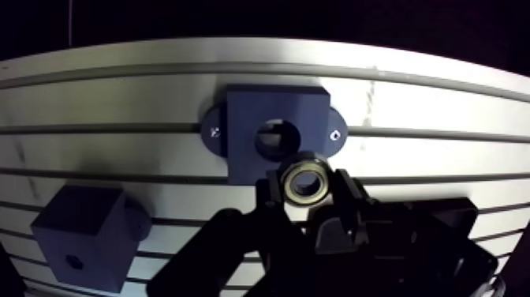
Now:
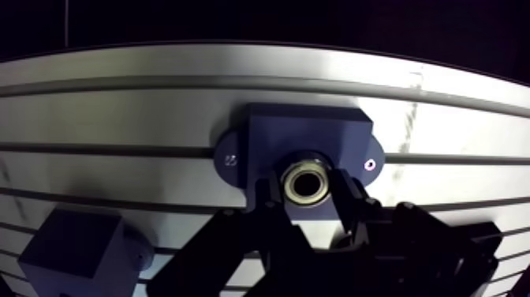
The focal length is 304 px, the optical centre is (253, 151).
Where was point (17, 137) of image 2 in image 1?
[33, 121]
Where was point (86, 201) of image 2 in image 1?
[92, 176]
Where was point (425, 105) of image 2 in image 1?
[383, 83]
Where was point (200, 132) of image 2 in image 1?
[189, 110]
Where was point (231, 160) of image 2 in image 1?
[215, 132]
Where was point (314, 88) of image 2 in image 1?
[283, 71]
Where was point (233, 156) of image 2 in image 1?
[217, 128]
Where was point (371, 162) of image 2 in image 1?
[336, 133]
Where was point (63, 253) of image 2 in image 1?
[71, 219]
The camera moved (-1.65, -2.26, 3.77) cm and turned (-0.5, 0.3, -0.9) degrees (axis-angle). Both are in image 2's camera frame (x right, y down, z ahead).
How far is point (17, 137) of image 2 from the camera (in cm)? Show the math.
Match in image 1: (33, 121)
Lens distortion: too large to triangulate
Depth ~ 19.9 cm
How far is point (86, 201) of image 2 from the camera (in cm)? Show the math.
Match in image 1: (92, 176)
Lens distortion: too large to triangulate
Depth ~ 22.9 cm
